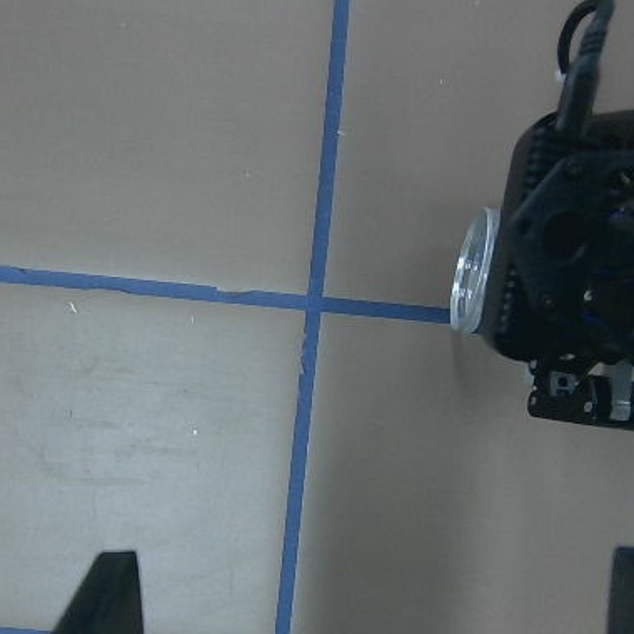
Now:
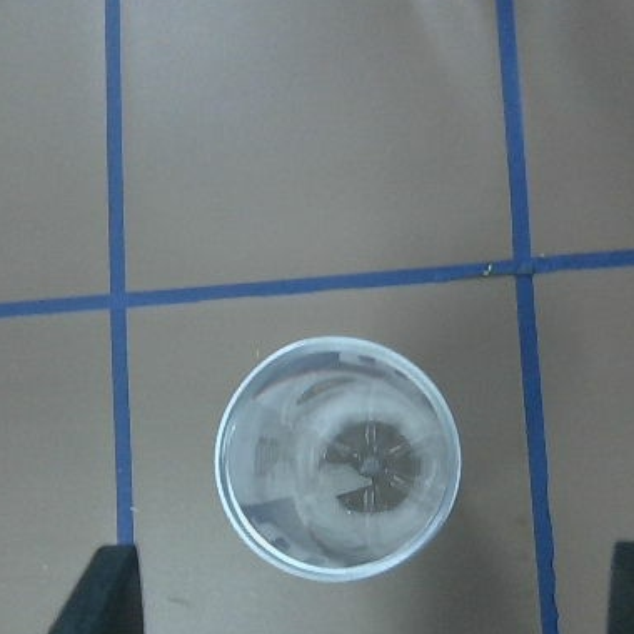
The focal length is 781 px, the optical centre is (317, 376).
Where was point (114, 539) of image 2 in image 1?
[315, 153]
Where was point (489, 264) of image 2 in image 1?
out of view
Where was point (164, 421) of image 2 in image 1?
[377, 48]
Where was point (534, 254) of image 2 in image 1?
out of view
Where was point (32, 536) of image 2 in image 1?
[234, 139]
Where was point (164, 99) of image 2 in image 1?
out of view
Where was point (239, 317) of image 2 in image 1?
out of view
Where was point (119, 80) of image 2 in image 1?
out of view
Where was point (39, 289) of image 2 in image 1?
out of view
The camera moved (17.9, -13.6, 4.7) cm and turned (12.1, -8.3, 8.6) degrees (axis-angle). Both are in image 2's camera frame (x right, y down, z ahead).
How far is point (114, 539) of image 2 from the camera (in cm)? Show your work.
In image 1: (315, 153)
Lens distortion: small
Corrected for the turn = (315, 153) rotated by (-12.1, 8.3, -8.6) degrees = (407, 317)
Parallax in x = 407 − 114 = 293 px
Pixels from centre = 407 − 317 = 90 px
Depth = (focal length × move right − pixels from centre × move ahead) ÷ parallax = (781 × 17.9 − 90 × 4.7) ÷ 293 = (13979.9 − 423) ÷ 293 = 13556.9 ÷ 293 = 46.3 cm
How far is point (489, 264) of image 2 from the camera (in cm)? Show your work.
In image 1: out of view, so can't triangulate
Depth ≈ 45.4 cm
